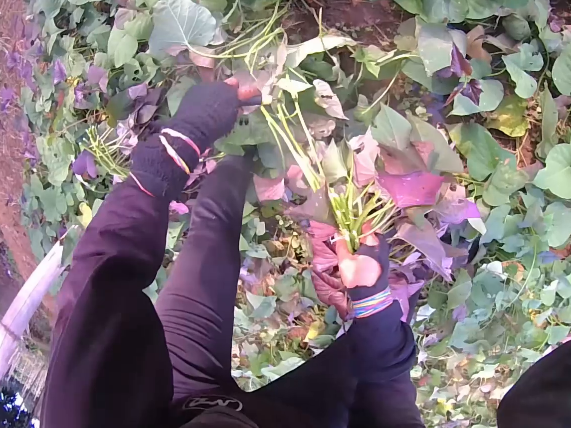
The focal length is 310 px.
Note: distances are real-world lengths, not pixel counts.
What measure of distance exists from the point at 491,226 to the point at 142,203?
0.68 metres

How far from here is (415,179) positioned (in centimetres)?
31.3

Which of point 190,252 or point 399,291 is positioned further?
point 190,252

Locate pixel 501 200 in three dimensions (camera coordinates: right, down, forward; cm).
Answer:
(45.7, -4.2, 54.0)

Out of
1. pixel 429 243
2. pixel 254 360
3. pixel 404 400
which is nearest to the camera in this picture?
pixel 404 400

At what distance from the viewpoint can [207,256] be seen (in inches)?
19.14

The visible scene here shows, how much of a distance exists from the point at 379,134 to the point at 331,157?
10.5cm

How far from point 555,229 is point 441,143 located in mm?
436

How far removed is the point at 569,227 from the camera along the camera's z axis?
0.49 m

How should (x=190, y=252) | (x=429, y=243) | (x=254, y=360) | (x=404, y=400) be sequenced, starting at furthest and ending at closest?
1. (x=254, y=360)
2. (x=190, y=252)
3. (x=429, y=243)
4. (x=404, y=400)

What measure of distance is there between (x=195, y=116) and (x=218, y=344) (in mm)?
339

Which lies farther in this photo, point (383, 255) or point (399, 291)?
point (399, 291)

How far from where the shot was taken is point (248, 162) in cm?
73.4

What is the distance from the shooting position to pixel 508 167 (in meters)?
0.52

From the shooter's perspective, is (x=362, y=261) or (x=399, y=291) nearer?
(x=362, y=261)

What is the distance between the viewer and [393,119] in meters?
0.38

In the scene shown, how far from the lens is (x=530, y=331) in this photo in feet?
2.96

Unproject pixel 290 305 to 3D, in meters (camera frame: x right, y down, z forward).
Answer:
(0.014, 0.324, 1.066)

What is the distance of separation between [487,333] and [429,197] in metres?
0.83

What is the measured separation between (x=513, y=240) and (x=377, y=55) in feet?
1.71

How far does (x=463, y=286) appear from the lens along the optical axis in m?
0.60

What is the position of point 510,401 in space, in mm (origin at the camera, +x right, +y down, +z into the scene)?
(123, 104, 113)

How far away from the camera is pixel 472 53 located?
47.3cm
